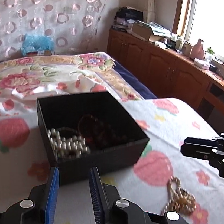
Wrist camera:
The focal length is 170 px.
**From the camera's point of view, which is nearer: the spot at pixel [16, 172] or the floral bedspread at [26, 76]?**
the spot at pixel [16, 172]

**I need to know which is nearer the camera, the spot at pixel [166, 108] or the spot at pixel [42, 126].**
the spot at pixel [42, 126]

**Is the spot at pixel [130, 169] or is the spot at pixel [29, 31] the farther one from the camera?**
the spot at pixel [29, 31]

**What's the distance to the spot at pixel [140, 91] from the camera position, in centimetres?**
around 112.9 centimeters

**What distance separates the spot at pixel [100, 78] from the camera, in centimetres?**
around 114.2 centimeters

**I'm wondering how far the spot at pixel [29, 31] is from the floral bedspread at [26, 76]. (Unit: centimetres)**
around 103.4 centimeters

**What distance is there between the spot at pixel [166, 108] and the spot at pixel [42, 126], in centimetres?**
around 32.0 centimeters

